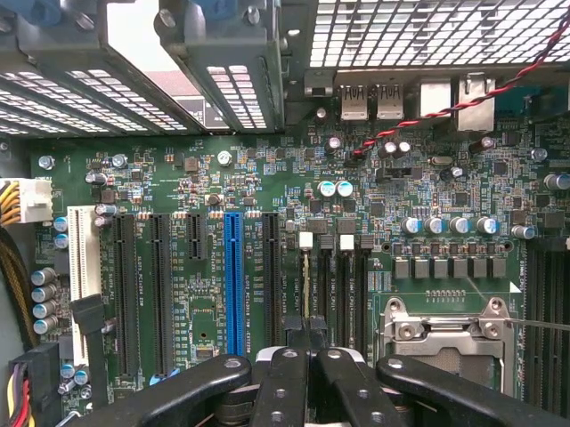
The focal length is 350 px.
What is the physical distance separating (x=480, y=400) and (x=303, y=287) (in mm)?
119

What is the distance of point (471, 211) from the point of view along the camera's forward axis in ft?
0.630

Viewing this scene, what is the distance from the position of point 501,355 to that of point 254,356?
0.449 feet

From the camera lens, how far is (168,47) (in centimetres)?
8.8

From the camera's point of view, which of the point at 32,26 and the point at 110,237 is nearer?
the point at 32,26

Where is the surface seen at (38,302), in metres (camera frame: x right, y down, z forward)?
(-0.138, 0.048, 0.195)

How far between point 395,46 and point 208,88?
0.074m

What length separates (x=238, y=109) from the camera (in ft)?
0.472

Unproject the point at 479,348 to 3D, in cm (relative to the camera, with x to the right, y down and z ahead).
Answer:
(10.7, 7.1, 19.0)

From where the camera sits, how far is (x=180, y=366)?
0.200 meters

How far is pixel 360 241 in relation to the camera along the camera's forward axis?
0.591ft

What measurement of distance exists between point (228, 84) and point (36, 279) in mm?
162

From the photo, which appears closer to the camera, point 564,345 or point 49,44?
point 49,44

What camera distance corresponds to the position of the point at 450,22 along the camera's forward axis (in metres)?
0.117

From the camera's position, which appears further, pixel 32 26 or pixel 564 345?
pixel 564 345

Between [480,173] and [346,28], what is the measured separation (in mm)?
120

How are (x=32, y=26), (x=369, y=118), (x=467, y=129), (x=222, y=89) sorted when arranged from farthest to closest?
(x=369, y=118) → (x=467, y=129) → (x=222, y=89) → (x=32, y=26)

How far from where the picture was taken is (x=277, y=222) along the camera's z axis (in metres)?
0.189

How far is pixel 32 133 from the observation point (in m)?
0.181

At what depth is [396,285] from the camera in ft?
0.639

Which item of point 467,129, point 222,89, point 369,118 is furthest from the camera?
point 369,118

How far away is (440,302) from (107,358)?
0.192 metres

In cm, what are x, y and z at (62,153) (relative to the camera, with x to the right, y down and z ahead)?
(-12.5, -3.6, 19.6)
